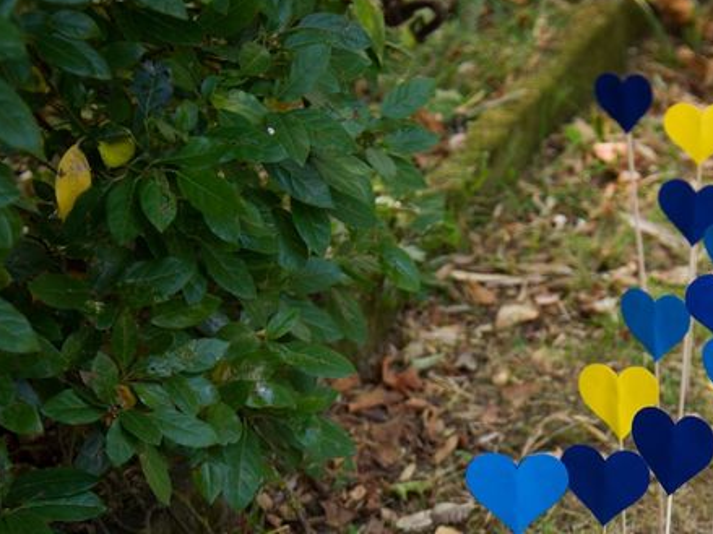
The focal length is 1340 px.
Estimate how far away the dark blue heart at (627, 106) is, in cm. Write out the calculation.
Endpoints: (593, 94), (653, 94)
True span ~ 12.0 cm
Span in the image = 653 - 593 = 60 px
Depth = focal length * true span / span in the image = 1340 * 12.0 / 60 = 268.0 cm
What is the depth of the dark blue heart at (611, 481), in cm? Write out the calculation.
Endpoints: (568, 447), (623, 513)
True span ~ 12.2 cm
Span in the image = sqrt((623 - 568)**2 + (513 - 447)**2) = 86 px
Depth = focal length * true span / span in the image = 1340 * 12.2 / 86 = 190.1 cm
